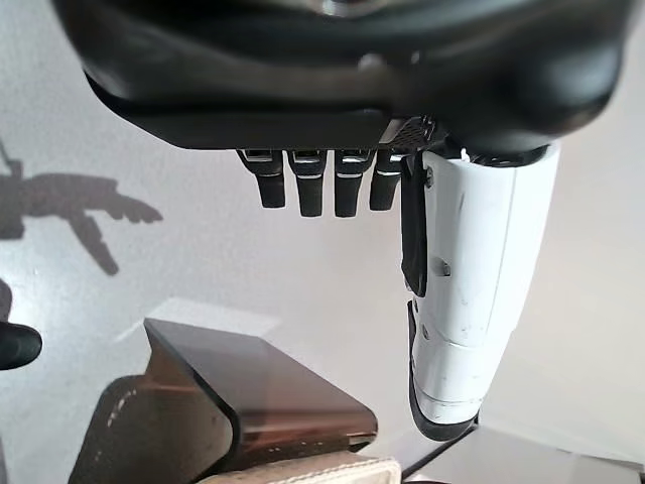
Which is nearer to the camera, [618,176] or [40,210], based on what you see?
[40,210]

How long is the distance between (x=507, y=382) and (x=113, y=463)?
1.525 m

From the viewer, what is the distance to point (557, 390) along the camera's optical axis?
135.5 cm

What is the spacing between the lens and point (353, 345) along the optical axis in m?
1.029

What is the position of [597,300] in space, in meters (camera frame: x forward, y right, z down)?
(1.241, 1.016, 0.239)

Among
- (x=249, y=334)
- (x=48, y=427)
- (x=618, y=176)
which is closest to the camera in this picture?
(x=48, y=427)

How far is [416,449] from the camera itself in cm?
126.5

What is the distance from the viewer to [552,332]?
1.352 meters

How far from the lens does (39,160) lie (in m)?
0.512

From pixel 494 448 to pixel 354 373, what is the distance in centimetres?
79.3

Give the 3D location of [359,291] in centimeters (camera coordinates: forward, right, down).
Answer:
(106.0, 9.3, 17.5)

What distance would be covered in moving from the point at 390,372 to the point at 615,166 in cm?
107.1

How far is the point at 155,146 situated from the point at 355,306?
0.702 metres

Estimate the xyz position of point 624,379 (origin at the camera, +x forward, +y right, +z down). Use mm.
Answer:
(1206, 1092, 524)

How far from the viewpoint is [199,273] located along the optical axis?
686 mm

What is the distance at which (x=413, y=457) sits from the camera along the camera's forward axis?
1.240 meters

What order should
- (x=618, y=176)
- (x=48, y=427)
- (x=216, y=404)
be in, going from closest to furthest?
(x=216, y=404) → (x=48, y=427) → (x=618, y=176)

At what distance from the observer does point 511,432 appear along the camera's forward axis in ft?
4.858

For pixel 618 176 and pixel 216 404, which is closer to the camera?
pixel 216 404

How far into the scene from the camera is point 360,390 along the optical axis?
1043mm

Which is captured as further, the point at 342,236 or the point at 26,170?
the point at 342,236

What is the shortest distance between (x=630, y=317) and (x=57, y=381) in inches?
65.24

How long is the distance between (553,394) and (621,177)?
898mm
